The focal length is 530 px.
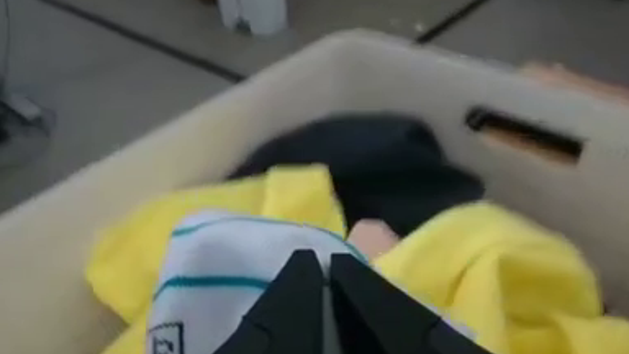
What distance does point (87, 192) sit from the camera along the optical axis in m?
0.29

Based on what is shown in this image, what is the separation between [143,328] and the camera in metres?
0.29

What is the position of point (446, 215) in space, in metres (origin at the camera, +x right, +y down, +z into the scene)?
(0.065, 0.019, 0.268)

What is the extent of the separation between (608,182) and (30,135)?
2.20m

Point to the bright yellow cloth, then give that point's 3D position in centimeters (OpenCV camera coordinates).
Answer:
[523, 272], at (10.3, 4.8, 26.8)

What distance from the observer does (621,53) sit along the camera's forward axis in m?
2.28

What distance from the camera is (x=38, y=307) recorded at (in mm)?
283

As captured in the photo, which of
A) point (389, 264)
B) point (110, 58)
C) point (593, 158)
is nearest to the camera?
point (389, 264)

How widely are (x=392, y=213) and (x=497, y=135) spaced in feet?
0.34

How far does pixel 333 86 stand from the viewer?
41.0 cm

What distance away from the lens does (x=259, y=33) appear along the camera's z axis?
2640 millimetres

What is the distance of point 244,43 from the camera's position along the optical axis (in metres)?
2.58

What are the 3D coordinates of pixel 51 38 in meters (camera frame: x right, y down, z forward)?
(-1.410, -0.742, 2.762)

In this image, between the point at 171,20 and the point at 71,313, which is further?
the point at 171,20

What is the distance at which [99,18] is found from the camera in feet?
9.57

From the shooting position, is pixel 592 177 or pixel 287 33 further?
pixel 287 33

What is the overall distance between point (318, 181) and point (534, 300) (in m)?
0.14

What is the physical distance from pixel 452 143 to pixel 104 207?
24.4cm
